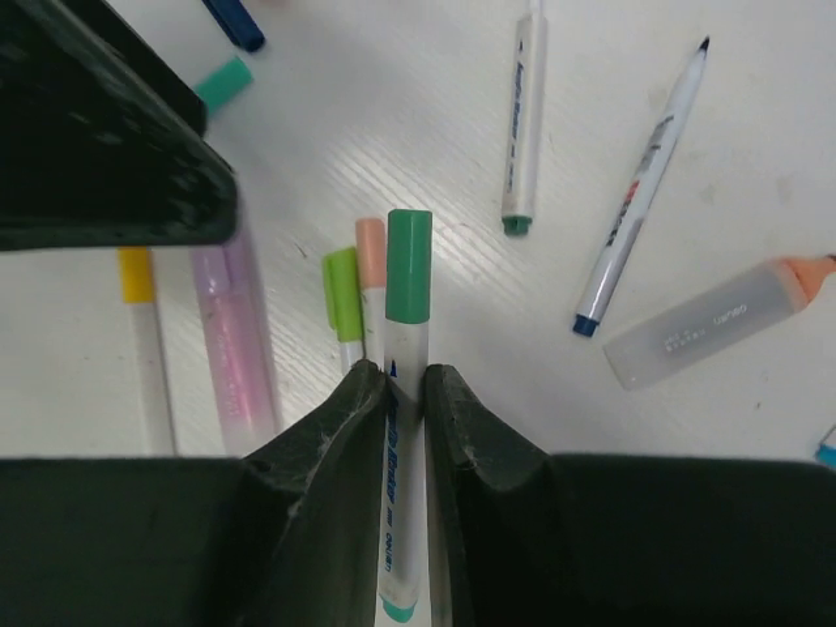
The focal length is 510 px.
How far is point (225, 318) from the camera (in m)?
0.223
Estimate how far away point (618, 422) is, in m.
0.223
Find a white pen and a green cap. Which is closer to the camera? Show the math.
White pen: at (610, 264), depth ~ 21.4 cm
Green cap: at (410, 227), depth ~ 13.5 cm
Depths: 13.5 < 21.4
Closer: green cap
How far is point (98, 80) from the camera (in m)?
0.075
